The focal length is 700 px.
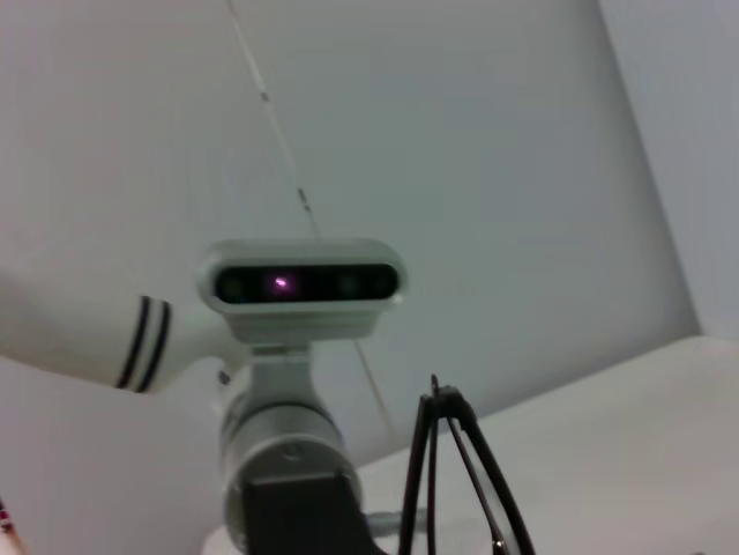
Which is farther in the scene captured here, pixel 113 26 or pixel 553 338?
pixel 553 338

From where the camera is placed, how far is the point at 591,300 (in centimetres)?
81.4

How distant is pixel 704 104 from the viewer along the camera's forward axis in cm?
67.0

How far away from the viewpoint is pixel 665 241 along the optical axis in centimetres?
82.6

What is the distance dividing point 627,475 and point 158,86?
54.7cm

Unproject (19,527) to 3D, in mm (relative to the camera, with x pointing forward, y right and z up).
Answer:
(692, -352, -244)

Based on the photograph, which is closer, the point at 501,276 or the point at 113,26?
the point at 113,26

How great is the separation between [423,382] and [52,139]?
1.464ft

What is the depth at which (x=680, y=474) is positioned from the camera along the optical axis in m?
0.559

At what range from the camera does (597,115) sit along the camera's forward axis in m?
0.782

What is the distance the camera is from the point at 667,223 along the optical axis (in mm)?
821

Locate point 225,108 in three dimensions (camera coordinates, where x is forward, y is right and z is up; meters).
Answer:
(0.688, -0.148, 0.168)

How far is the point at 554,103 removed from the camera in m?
0.767

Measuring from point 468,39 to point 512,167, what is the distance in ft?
0.463

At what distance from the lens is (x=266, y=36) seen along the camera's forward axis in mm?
686

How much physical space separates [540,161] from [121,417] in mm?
517

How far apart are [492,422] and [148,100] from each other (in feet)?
1.594

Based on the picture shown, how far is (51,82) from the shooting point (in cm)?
64.9

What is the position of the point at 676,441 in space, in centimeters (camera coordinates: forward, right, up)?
(61.0, 25.8, -14.0)

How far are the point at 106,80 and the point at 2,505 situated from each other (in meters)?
0.422
